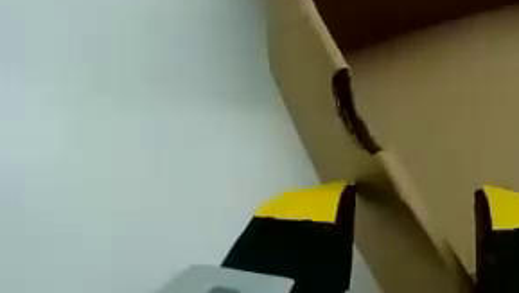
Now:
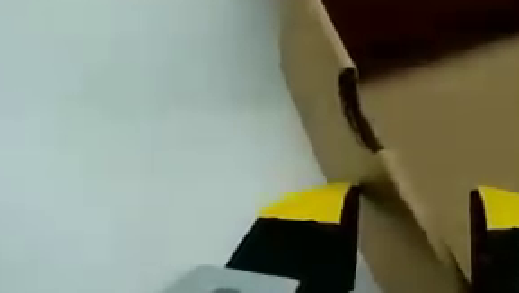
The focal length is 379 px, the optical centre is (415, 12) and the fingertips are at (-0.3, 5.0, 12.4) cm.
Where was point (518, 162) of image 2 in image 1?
[513, 146]
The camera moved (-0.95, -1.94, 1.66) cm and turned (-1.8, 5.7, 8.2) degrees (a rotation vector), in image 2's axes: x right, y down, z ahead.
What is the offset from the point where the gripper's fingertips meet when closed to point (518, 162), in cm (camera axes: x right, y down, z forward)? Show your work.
Same point in image 1: (513, 146)
Lens distortion: too large to triangulate
Estimated depth ≈ 19.0 cm
Right of the camera ≈ 5.6 cm
Down from the camera ≈ 8.2 cm
From the fingertips = (right, down, depth) - fingertips = (5.6, 8.2, 19.0) - (-0.3, 5.0, 12.4) = (5.9, 3.2, 6.6) cm
Between the fingers? no
